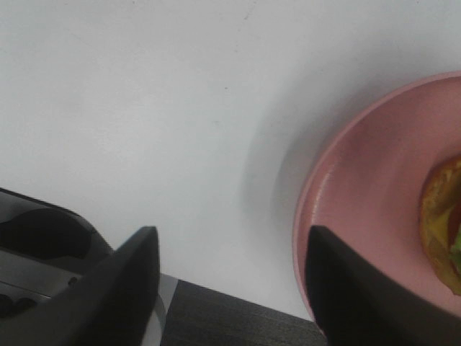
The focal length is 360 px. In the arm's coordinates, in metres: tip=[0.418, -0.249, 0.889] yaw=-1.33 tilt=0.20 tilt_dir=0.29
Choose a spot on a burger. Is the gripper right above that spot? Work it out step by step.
Burger: at (441, 224)
Going straight down, the gripper lands at: (228, 171)
Offset right in the image ≈ 0.145 m
Offset up in the image ≈ -0.033 m
Image right, in the arm's axes = (cos(yaw), sin(yaw)) = (cos(-1.33), sin(-1.33)) = (0.238, -0.971)
Image up, in the arm's axes = (-sin(yaw), cos(yaw)) = (0.971, 0.238)
Move = offset right × image right + offset up × image up = 0.145 × (0.238, -0.971) + (-0.033) × (0.971, 0.238) = (0.002, -0.149) m
Goal = tip + move = (0.418, -0.249) + (0.002, -0.149) = (0.420, -0.398) m
Distance to move = √(0.002² + (-0.149)²) = 0.149 m
Lined up (within 0.02 m)? 0.149 ≥ 0.02, so no
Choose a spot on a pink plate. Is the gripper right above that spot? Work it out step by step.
Pink plate: at (360, 181)
Going straight down, the gripper lands at: (228, 171)
Offset right in the image ≈ 0.093 m
Offset up in the image ≈ -0.005 m
Image right, in the arm's axes = (cos(yaw), sin(yaw)) = (cos(-1.33), sin(-1.33)) = (0.238, -0.971)
Image up, in the arm's axes = (-sin(yaw), cos(yaw)) = (0.971, 0.238)
Move = offset right × image right + offset up × image up = 0.093 × (0.238, -0.971) + (-0.005) × (0.971, 0.238) = (0.017, -0.091) m
Goal = tip + move = (0.418, -0.249) + (0.017, -0.091) = (0.435, -0.340) m
Distance to move = √(0.017² + (-0.091)²) = 0.093 m
Lined up (within 0.02 m)? 0.093 ≥ 0.02, so no
